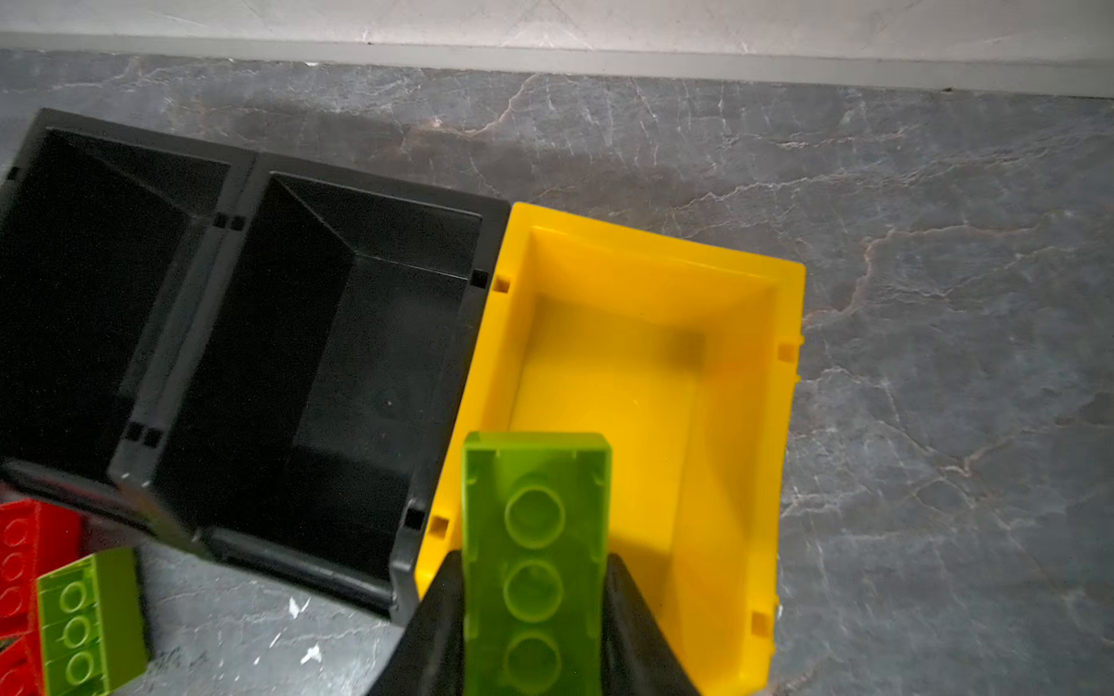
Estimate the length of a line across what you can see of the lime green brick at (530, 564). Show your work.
Physical span ~ 2.7 cm
Edges: (463, 564), (605, 564)
Span in pixels = 605 - 463 = 142 px
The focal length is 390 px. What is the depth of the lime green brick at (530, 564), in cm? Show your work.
Depth = focal length * physical span / span in pixels = 390 * 2.7 / 142 = 7.4 cm
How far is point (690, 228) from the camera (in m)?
0.241
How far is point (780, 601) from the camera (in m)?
0.199
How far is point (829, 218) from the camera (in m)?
0.236
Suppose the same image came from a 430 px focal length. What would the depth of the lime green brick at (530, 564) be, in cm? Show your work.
Depth = focal length * physical span / span in pixels = 430 * 2.7 / 142 = 8.2 cm
